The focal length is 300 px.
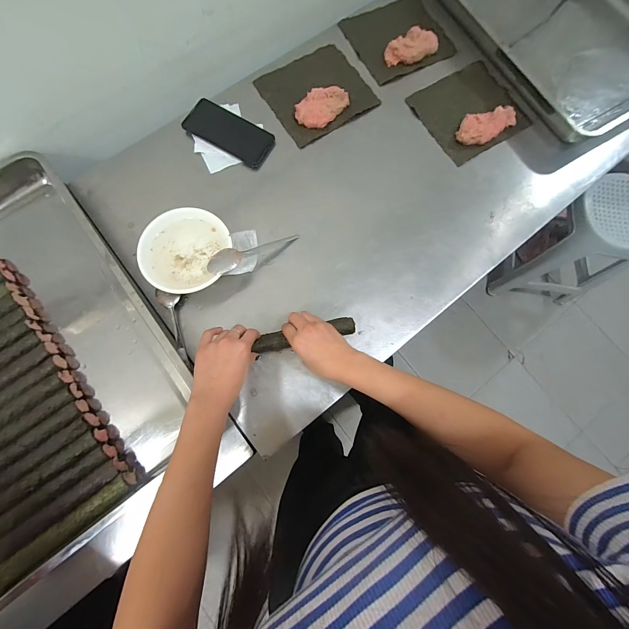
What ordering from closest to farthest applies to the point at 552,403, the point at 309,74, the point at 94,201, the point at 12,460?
1. the point at 12,460
2. the point at 94,201
3. the point at 309,74
4. the point at 552,403

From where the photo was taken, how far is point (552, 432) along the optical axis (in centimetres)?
116.3

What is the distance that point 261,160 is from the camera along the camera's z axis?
556mm

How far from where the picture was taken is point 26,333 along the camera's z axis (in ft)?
1.49

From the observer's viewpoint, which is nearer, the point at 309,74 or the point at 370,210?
the point at 370,210

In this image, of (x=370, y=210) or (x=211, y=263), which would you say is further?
(x=370, y=210)

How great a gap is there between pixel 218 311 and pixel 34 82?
491 mm

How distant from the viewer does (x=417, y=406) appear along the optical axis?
34.7 centimetres

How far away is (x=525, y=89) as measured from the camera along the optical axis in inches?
22.94

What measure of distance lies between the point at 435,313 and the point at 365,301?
0.12m

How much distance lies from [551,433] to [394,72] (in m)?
1.36

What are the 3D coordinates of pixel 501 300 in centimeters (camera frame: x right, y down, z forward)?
(82.7, -6.3, 130.3)

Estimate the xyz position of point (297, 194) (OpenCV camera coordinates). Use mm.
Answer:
(-32, -223, 547)

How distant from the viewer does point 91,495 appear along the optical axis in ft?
1.34

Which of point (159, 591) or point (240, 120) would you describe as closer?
point (159, 591)

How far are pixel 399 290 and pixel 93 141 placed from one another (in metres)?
0.66

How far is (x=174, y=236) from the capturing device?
0.49 m

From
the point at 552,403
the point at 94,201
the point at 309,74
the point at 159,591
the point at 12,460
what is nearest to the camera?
the point at 159,591

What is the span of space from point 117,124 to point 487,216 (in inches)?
29.42

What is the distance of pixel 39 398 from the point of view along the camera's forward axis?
0.44 m

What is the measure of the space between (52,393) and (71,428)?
6.1 cm

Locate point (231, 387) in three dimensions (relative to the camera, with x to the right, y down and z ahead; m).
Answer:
(-0.107, 0.093, 0.378)

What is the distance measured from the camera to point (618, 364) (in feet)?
4.20
